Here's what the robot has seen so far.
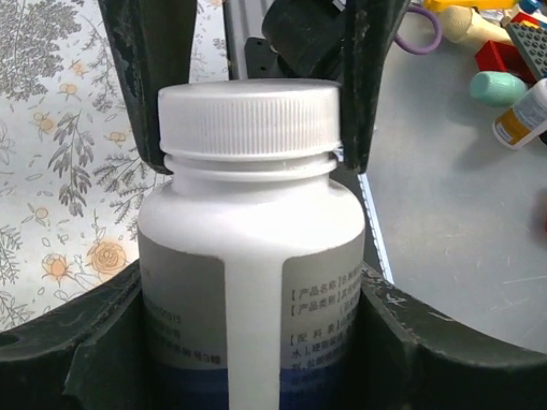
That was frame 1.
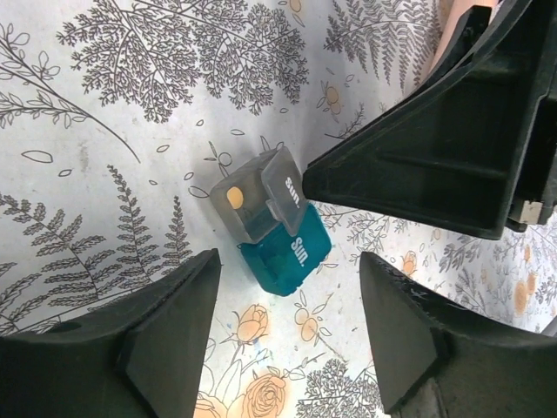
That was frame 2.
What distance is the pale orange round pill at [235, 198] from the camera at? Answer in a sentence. As far as I can tell, the pale orange round pill at [235, 198] is 15.4 cm from the camera.
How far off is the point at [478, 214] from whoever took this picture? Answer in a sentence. Measured from the camera, the point at [478, 214] is 14.6 cm away.
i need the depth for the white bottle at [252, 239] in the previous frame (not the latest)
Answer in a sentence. The white bottle at [252, 239] in the previous frame (not the latest) has a depth from the camera of 8.2 cm.
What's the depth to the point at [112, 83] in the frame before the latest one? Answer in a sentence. Relative to the camera, the point at [112, 83] in the frame before the latest one sits at a depth of 44.9 cm.
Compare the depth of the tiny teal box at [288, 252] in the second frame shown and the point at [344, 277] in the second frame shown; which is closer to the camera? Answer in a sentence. Between the tiny teal box at [288, 252] in the second frame shown and the point at [344, 277] in the second frame shown, the one more in the foreground is the tiny teal box at [288, 252] in the second frame shown.
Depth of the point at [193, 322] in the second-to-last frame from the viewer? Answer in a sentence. The camera sees the point at [193, 322] in the second-to-last frame at a depth of 8.7 cm.
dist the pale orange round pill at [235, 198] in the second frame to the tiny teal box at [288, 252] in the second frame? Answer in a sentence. The real-world distance between the pale orange round pill at [235, 198] in the second frame and the tiny teal box at [288, 252] in the second frame is approximately 3.4 cm.
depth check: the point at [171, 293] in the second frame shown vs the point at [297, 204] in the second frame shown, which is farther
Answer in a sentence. Of the point at [171, 293] in the second frame shown and the point at [297, 204] in the second frame shown, the one with the larger depth is the point at [297, 204] in the second frame shown.
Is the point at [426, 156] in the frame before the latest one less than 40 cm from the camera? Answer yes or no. No.
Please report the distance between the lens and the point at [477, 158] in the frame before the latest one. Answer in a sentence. Along the camera's viewing axis, the point at [477, 158] in the frame before the latest one is 57.3 cm out.
